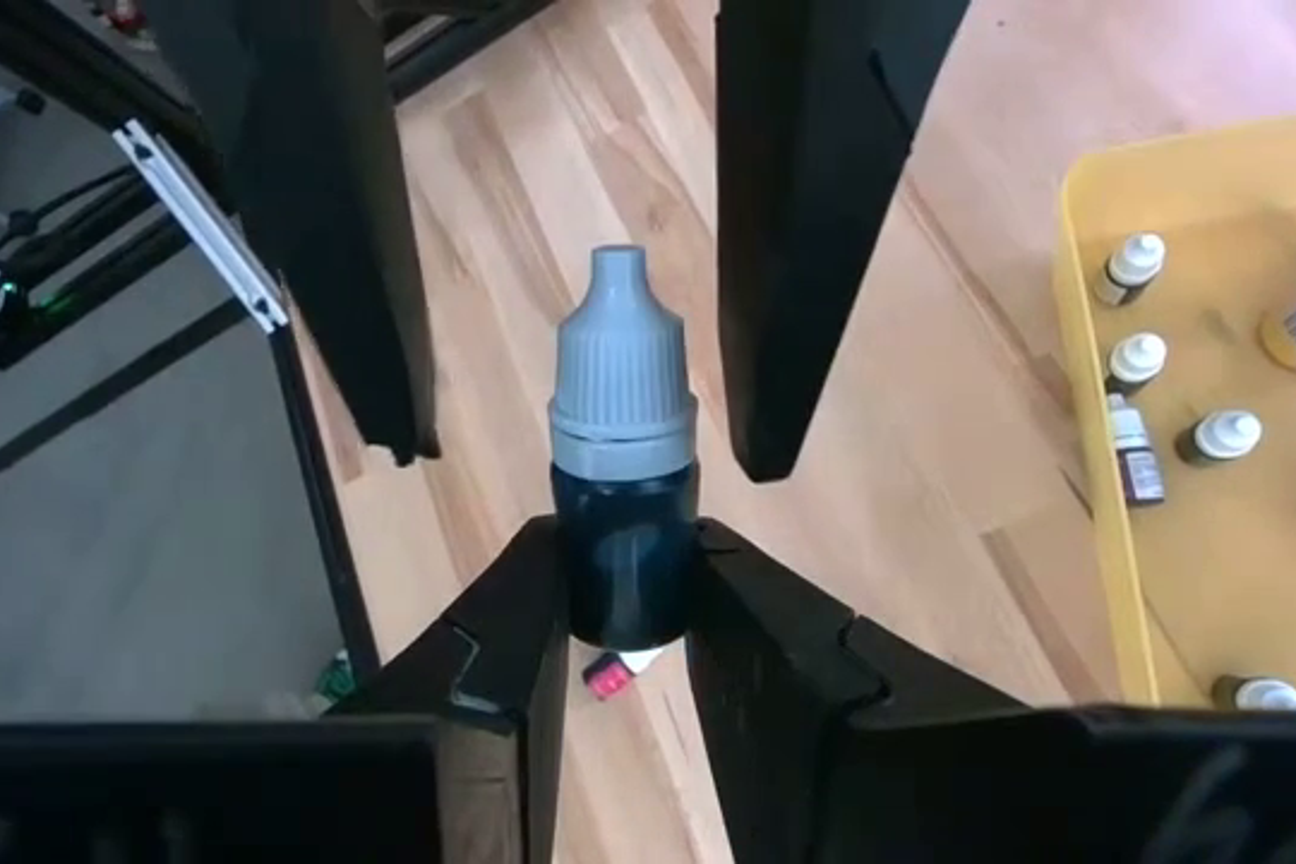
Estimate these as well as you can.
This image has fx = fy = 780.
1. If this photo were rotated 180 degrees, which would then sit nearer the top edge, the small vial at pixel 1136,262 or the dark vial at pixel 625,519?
the dark vial
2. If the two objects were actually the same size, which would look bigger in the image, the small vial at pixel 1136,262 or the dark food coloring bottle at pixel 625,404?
the dark food coloring bottle
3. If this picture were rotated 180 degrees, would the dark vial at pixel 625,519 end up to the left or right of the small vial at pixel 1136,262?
right
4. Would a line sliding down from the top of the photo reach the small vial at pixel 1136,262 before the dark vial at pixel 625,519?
yes
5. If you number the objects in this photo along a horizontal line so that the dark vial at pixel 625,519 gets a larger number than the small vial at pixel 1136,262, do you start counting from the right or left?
right
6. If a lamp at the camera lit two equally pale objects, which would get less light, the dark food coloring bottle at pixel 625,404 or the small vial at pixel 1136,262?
the small vial
